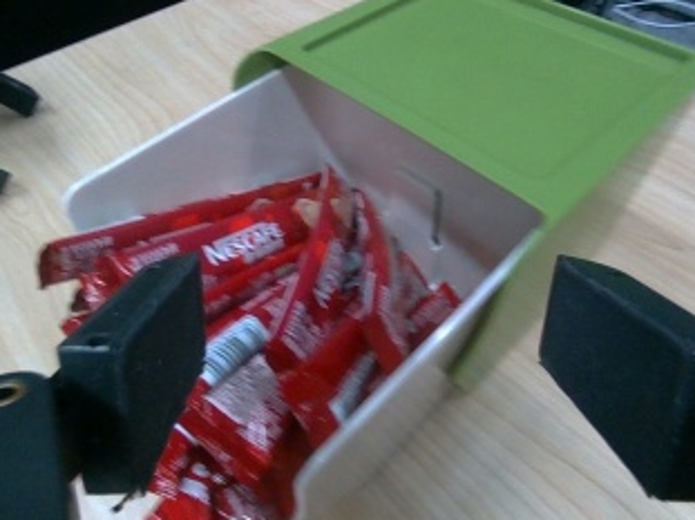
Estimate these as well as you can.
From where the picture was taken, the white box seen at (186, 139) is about 8 in away.
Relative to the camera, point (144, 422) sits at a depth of 3 in.
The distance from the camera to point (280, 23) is 19 in.
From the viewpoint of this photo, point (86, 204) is 7 in away.
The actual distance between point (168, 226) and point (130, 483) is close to 6 in.
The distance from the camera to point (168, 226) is 8 in.
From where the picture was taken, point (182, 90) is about 16 in away.
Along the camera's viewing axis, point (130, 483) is 3 in out.
